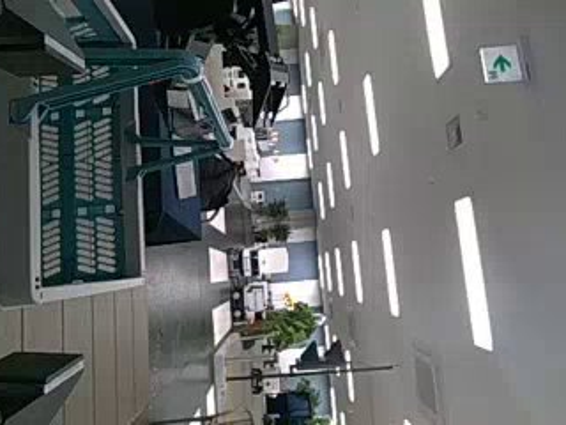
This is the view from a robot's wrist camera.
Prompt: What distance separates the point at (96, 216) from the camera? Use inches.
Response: About 16.4 inches.

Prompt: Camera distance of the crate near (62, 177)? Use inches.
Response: About 16.4 inches.

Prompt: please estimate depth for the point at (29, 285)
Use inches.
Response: About 8.9 inches.

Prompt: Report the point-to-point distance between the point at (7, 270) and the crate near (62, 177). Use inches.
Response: About 8.6 inches.

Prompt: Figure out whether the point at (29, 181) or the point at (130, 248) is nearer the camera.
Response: The point at (29, 181).

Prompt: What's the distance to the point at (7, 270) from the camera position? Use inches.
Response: About 8.9 inches.

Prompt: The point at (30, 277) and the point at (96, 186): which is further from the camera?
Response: The point at (96, 186).

